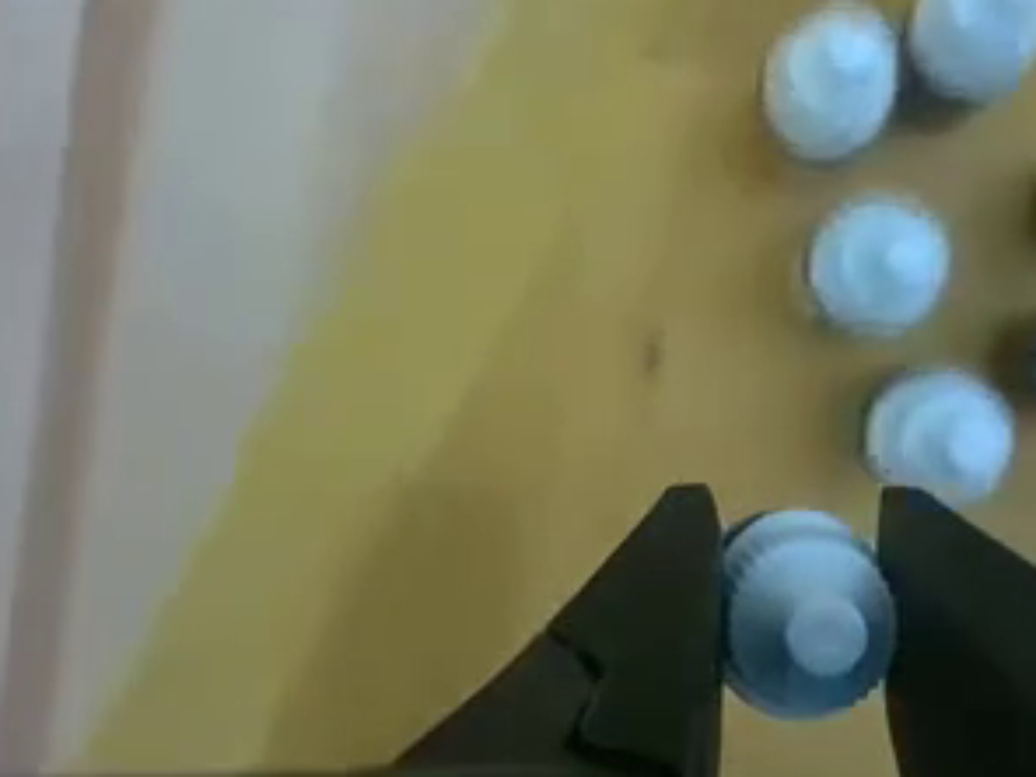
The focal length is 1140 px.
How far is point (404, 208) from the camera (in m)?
0.19
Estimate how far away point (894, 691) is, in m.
0.09
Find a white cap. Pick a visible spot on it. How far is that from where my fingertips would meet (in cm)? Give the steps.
Where the fingertips would meet: pixel (796, 528), depth ~ 10.9 cm
White cap: pixel (880, 239), depth ~ 15.0 cm
Ahead = object depth - fingertip depth = 15.0 - 10.9 = 4.1 cm
Right of the fingertips ~ 1.5 cm
Down from the fingertips ~ -3.1 cm
Straight-line distance = sqrt(ahead**2 + right**2 + down**2) = sqrt(4.1**2 + 1.5**2 + (-3.1)**2) = 5.4 cm
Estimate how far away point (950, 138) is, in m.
0.19
